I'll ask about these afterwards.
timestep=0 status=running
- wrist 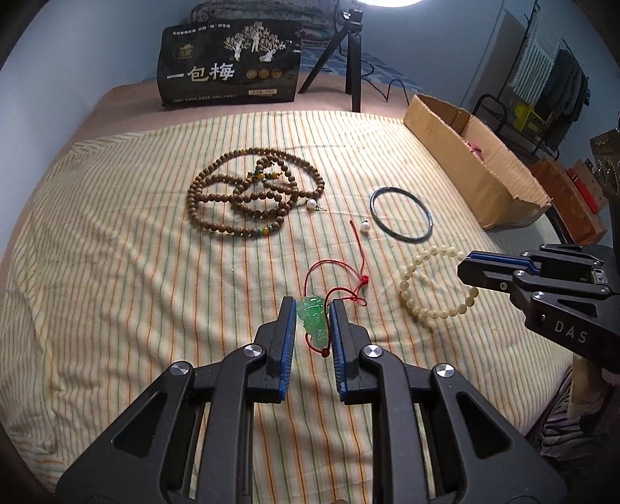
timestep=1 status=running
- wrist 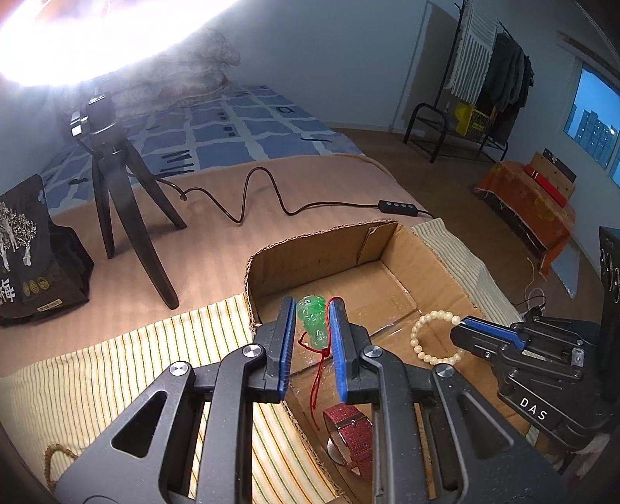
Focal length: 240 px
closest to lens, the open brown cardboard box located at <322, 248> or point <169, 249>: open brown cardboard box located at <322, 248>
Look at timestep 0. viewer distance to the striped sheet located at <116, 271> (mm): 144
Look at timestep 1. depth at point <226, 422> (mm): 44
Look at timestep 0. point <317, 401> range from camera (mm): 125
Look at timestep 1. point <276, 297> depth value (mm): 219
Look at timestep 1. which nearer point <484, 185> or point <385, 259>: point <385, 259>
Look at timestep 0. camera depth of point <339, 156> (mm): 265
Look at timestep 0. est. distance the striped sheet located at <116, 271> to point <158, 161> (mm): 140
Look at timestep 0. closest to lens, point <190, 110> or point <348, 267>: point <348, 267>
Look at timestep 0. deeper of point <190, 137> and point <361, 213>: point <190, 137>
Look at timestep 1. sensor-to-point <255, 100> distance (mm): 837
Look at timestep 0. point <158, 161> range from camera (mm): 220
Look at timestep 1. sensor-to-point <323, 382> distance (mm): 172
